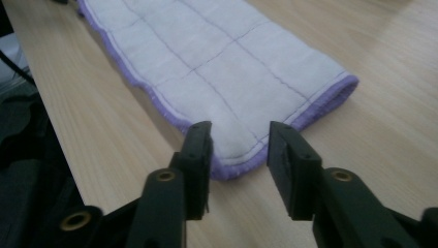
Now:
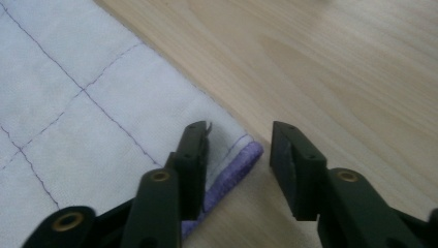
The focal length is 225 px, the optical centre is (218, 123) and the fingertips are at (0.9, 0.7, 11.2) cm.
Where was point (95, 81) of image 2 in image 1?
[243, 36]
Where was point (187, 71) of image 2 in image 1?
[303, 37]
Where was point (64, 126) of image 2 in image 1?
[224, 58]
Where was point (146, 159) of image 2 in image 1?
[277, 81]
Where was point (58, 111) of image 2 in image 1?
[218, 50]
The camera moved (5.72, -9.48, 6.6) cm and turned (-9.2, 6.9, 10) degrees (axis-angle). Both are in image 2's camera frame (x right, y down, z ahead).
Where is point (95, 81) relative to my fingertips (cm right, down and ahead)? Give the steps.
Match in image 1: (243, 36)
Lens distortion: small
Without the rotation = (243, 36) rotated by (9.2, -6.9, -10) degrees = (197, -9)
Disparity in x = 197 − 95 = 102 px
Pixels from centre = 197 − 218 = -21 px
Depth = (focal length × move right − pixels from centre × move ahead) ÷ disparity = (225 × 5.72 − (-21) × 6.6) ÷ 102 = (1287 − (-138.6)) ÷ 102 = 1425.6 ÷ 102 = 14.0 cm
Right of the camera = (x − centre x) × depth ÷ focal length = (95 − 218) × 14.0 ÷ 225 = -7.7 cm
Down from the camera = (y − centre y) × depth ÷ focal length = (81 − 123) × 14.0 ÷ 225 = -2.6 cm
Offset = (right, down, depth) − fingertips = (-7.7, -2.6, 14.0) − (0.9, 0.7, 11.2) = (-8.6, -3.3, 2.8) cm
Between the fingers? no
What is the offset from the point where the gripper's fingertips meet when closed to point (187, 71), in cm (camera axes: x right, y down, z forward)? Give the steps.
Match in image 1: (303, 37)
Lens distortion: small
Without the rotation = (303, 37) rotated by (9.2, -6.9, -10) degrees = (259, -16)
Disparity in y = -16 − 71 = -87 px
Pixels from centre = -16 − 123 = -139 px
Depth = (focal length × move down − pixels from centre × move ahead) ÷ disparity = (225 × (-9.48) − (-139) × 6.6) ÷ (-87) = (-2133 − (-917.4)) ÷ (-87) = -1215.6 ÷ (-87) = 14.0 cm
Right of the camera = (x − centre x) × depth ÷ focal length = (187 − 218) × 14.0 ÷ 225 = -1.9 cm
Down from the camera = (y − centre y) × depth ÷ focal length = (71 − 123) × 14.0 ÷ 225 = -3.2 cm
Offset = (right, down, depth) − fingertips = (-1.9, -3.2, 14.0) − (0.9, 0.7, 11.2) = (-2.8, -3.9, 2.8) cm
Between the fingers? no
